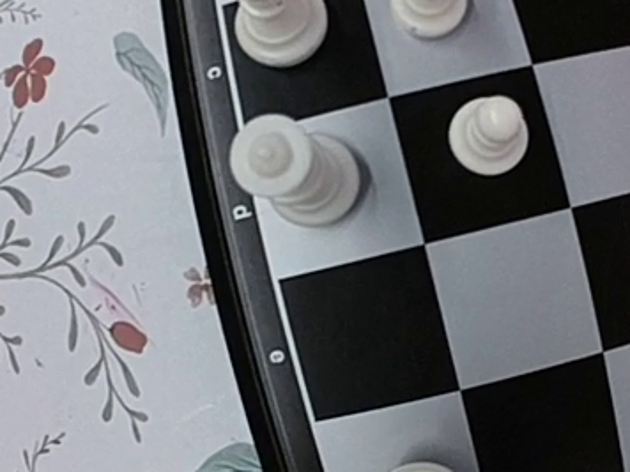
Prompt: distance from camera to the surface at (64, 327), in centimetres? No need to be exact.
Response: 15 centimetres

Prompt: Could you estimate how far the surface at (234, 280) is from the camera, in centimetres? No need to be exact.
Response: 13 centimetres

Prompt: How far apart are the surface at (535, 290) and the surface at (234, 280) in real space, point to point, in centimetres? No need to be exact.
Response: 6 centimetres

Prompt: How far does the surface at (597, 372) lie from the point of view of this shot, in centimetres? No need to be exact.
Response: 11 centimetres

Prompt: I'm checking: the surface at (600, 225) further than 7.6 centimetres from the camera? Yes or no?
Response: Yes

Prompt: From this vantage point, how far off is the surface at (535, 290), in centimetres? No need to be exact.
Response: 12 centimetres

